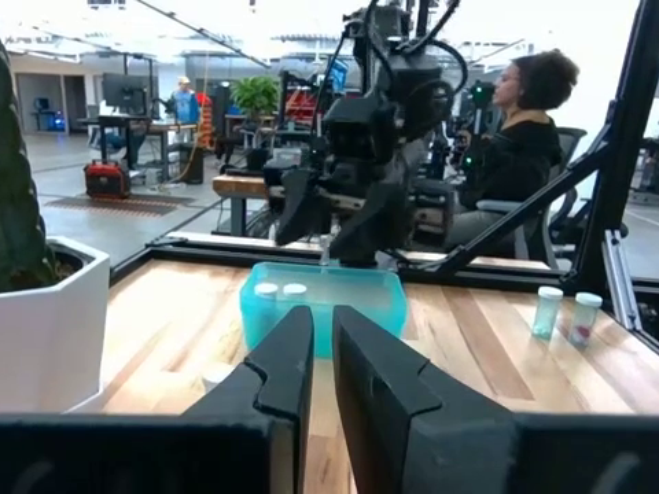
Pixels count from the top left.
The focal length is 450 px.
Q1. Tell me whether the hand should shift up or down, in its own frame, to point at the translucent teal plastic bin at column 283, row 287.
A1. down

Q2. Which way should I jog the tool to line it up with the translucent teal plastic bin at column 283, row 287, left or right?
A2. left

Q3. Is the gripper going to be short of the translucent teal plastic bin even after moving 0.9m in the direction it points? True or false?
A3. false

